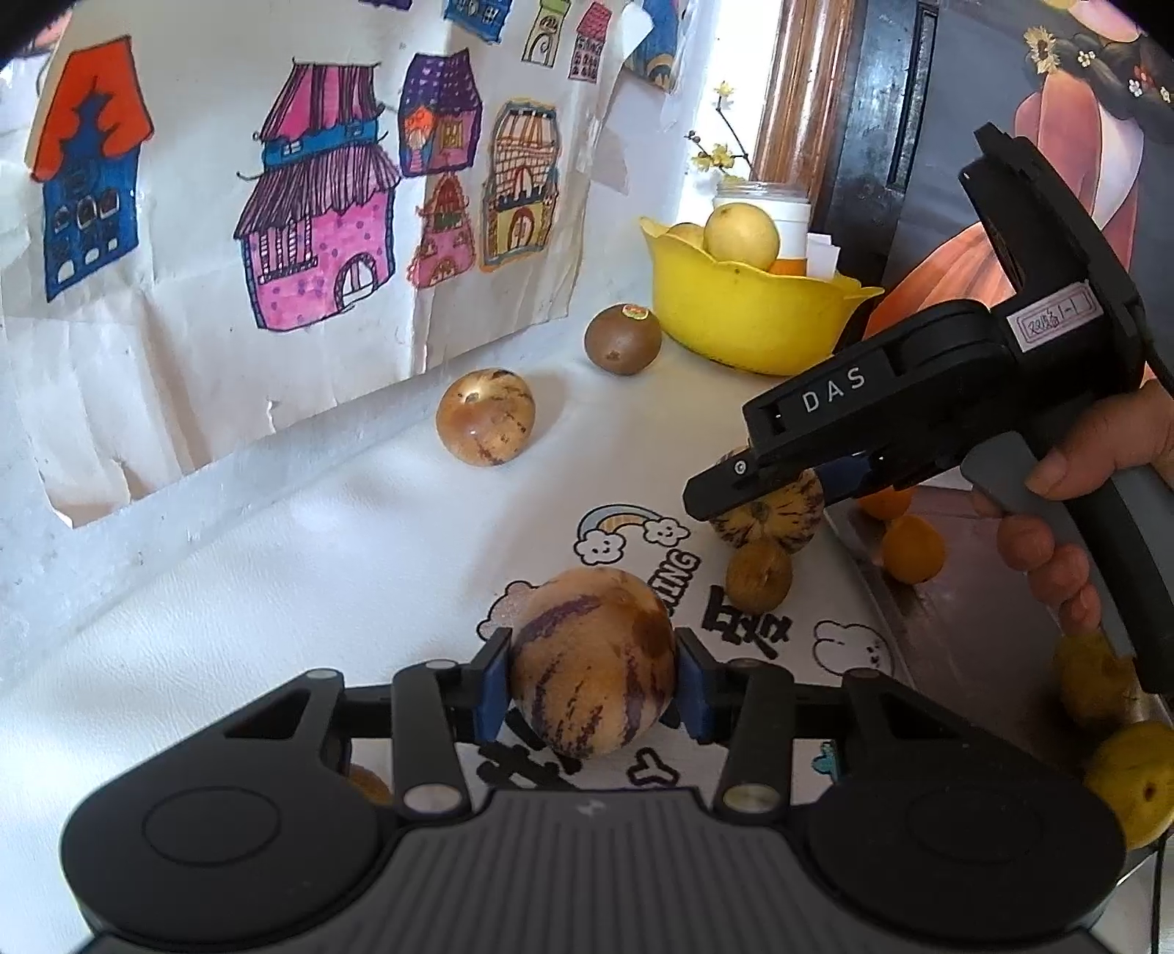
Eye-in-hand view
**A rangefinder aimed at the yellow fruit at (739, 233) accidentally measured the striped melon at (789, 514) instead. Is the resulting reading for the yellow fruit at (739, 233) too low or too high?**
too low

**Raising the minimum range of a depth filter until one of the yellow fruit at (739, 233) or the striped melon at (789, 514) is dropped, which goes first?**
the striped melon

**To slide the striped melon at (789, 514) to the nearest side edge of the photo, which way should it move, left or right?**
right

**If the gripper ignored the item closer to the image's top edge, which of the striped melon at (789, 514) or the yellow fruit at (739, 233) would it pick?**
the striped melon

